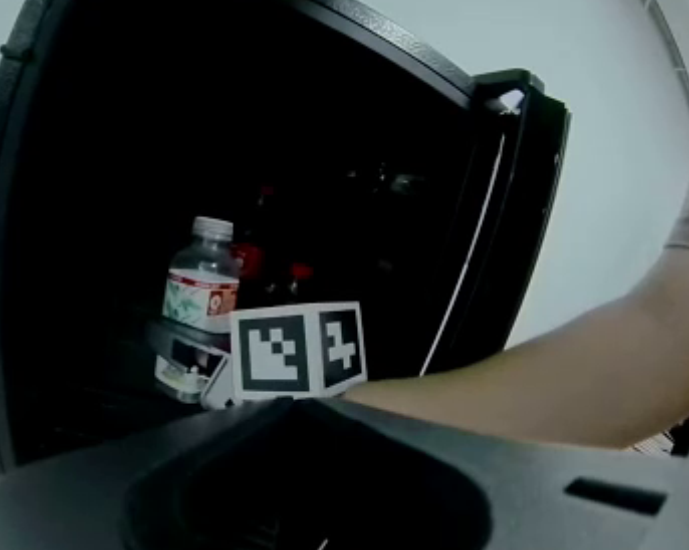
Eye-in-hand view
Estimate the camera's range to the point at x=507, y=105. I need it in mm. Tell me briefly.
Somewhere near 240 mm.
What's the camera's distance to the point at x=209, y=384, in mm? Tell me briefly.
Depth: 230 mm.
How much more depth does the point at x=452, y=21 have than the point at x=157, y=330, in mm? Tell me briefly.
Approximately 234 mm.
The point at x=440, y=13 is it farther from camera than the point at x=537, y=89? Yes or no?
yes
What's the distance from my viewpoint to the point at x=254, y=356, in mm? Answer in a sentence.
Its depth is about 200 mm.
